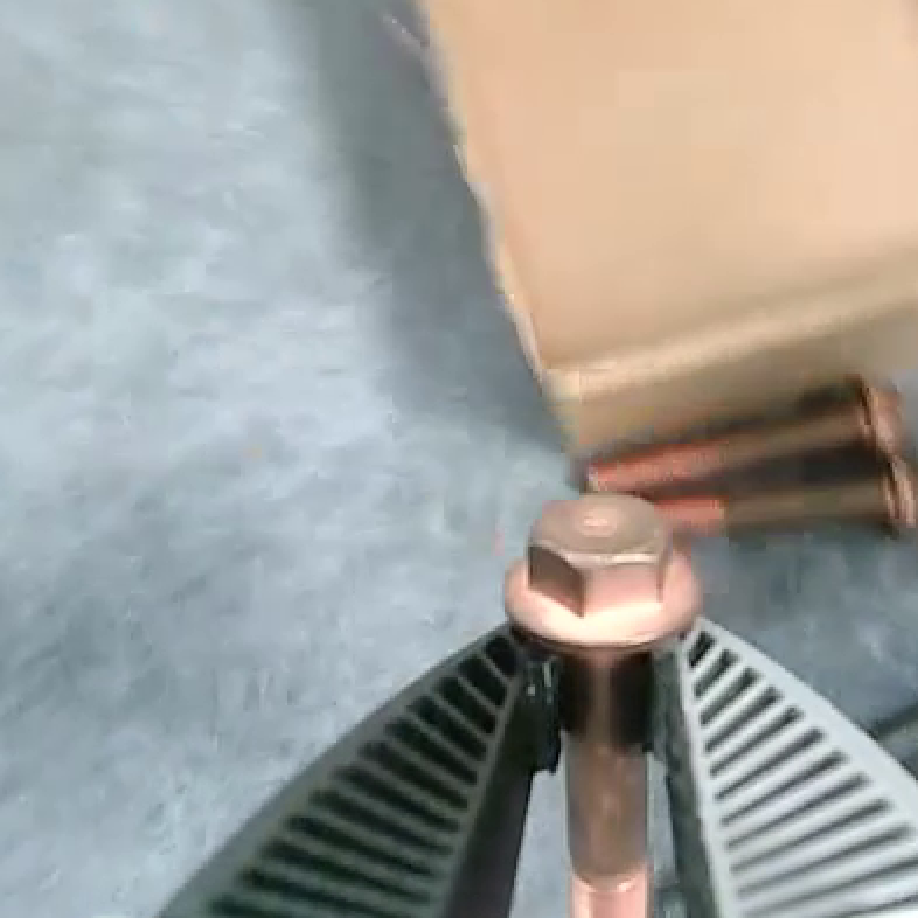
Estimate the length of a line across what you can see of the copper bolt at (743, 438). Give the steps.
Actual span: about 7.1 cm
Endpoints: (595, 462), (899, 413)
Apparent span = sqrt((899 - 595)^2 + (462 - 413)^2) = 308 px
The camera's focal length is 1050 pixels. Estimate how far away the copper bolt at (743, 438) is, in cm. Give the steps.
Distance from the camera = focal length * actual span / apparent span = 1050 * 7.1 / 308 = 24.2 cm
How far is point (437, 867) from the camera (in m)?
0.09
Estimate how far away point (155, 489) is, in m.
0.25
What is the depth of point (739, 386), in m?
0.23
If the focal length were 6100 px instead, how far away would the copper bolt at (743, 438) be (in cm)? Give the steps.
Distance from the camera = focal length * actual span / apparent span = 6100 * 7.1 / 308 = 140.6 cm
